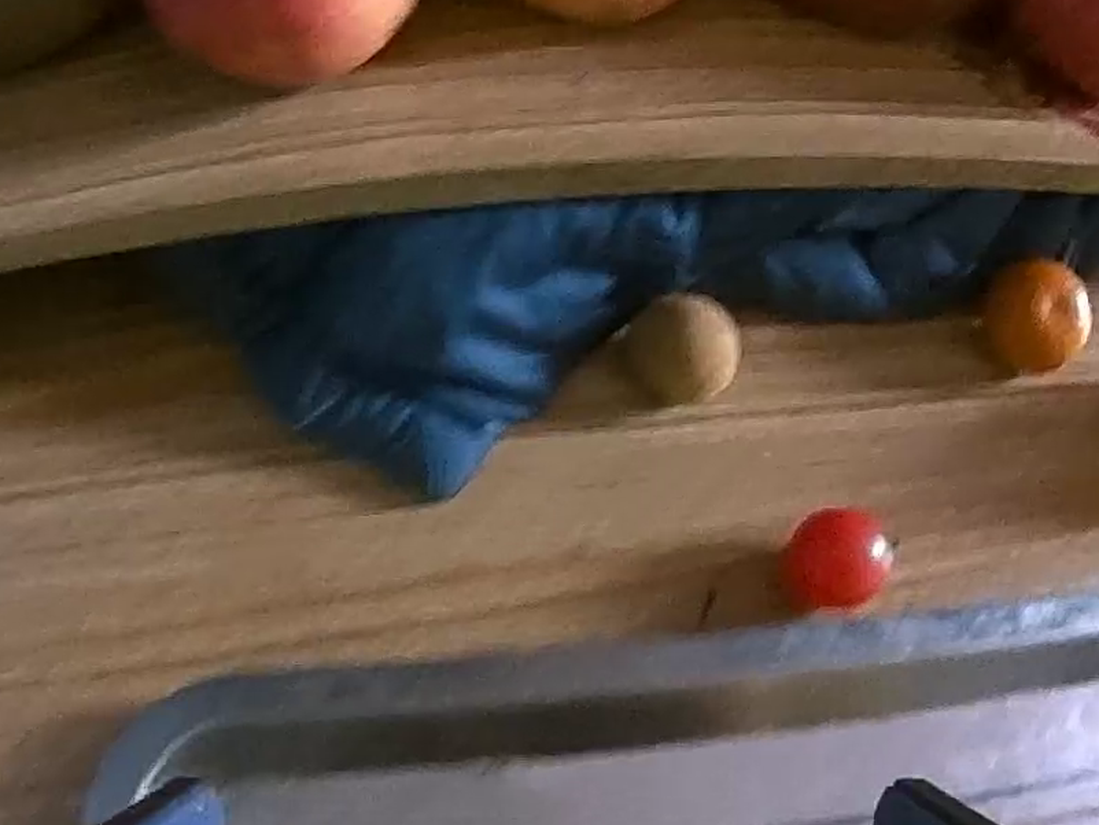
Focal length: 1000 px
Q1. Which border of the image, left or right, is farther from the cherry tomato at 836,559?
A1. left

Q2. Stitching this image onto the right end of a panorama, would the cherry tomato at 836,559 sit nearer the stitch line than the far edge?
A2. no

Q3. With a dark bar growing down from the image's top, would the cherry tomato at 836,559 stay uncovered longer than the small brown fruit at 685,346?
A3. yes

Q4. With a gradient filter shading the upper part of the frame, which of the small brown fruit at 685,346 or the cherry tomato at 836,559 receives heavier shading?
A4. the small brown fruit

